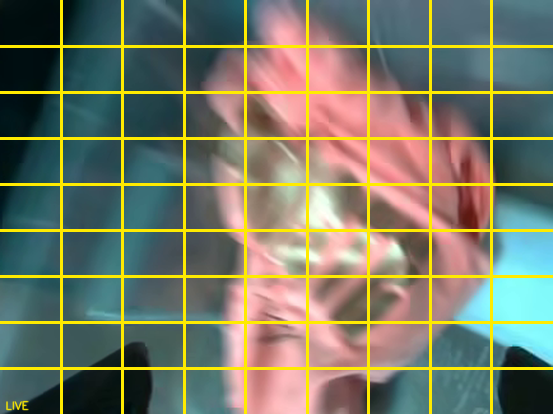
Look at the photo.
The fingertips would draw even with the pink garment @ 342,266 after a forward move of 10 cm.
